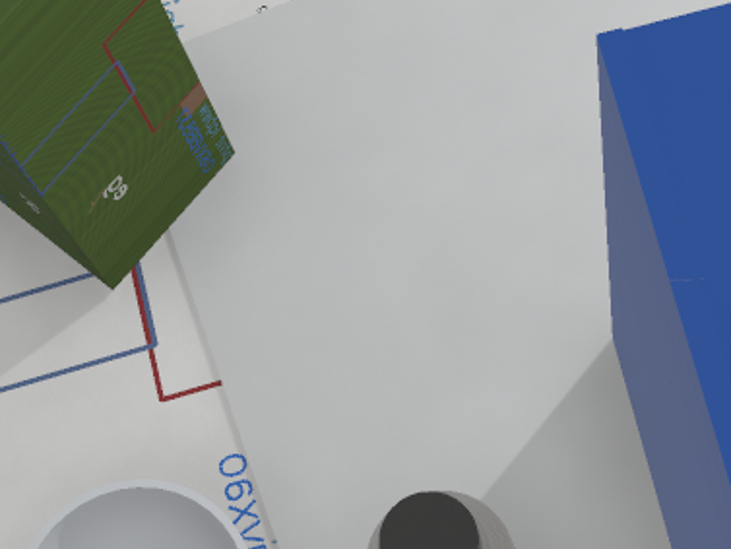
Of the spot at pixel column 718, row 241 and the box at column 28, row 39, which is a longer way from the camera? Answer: the box at column 28, row 39
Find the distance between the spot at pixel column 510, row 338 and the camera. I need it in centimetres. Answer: approximately 67.5cm
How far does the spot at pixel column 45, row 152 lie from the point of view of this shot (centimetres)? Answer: approximately 60.7cm
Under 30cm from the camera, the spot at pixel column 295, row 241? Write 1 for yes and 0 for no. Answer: 0
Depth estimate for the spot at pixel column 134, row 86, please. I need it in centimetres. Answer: approximately 62.8cm
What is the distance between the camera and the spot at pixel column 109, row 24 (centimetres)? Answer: approximately 59.2cm
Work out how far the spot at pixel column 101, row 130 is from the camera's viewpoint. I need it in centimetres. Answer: approximately 62.8cm
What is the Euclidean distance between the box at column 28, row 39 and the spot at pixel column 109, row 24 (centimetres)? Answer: approximately 3.9cm
